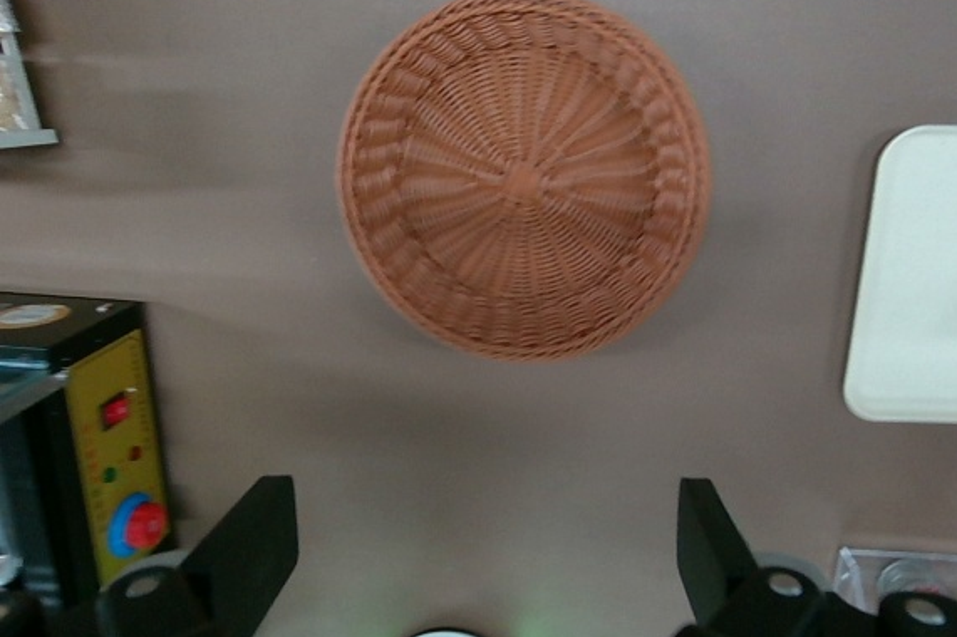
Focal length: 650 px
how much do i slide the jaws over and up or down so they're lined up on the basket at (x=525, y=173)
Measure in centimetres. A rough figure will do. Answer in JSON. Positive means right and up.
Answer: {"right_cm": 0, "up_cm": 8}
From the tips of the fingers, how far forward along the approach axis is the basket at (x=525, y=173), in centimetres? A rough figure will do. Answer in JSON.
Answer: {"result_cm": 40}
